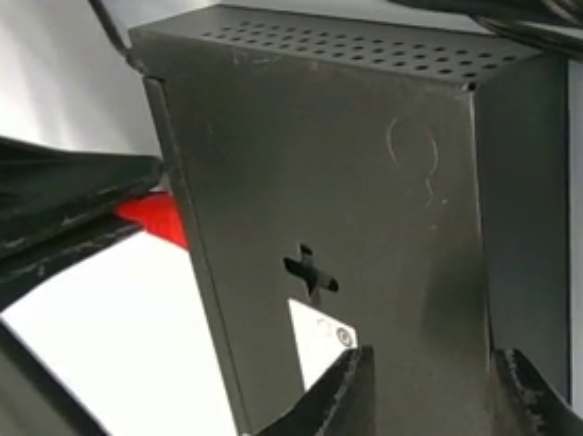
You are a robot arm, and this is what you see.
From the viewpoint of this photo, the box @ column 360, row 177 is 161 mm away.
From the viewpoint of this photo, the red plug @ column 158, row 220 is 260 mm away.
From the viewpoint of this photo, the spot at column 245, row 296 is 214 mm away.
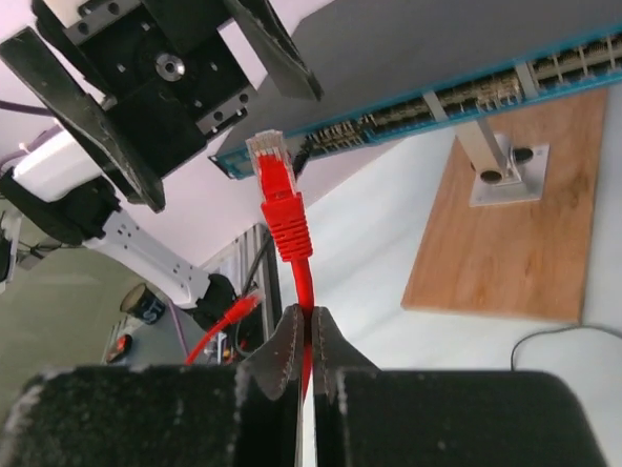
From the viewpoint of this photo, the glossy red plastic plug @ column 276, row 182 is 132 mm away.
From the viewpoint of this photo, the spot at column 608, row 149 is 524 mm away.
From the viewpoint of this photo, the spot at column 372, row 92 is 348 mm away.
